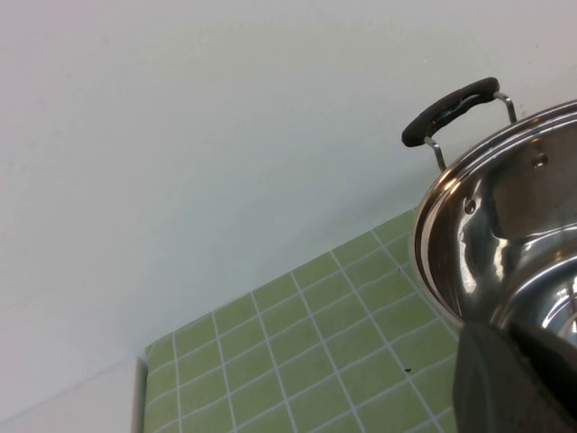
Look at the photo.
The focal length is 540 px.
1. So which is further, pixel (482, 215) or pixel (527, 44)?
pixel (527, 44)
2. the depth at pixel (165, 77)? Answer in centimeters. Digits only.
47.3
3. Could you work out the distance between pixel (114, 71) and pixel (482, 215)? Answer in centimeters. Digits only.
31.8
4. Say how far pixel (455, 198) is from pixel (378, 17). Answer in centimeters. Digits only.
19.7
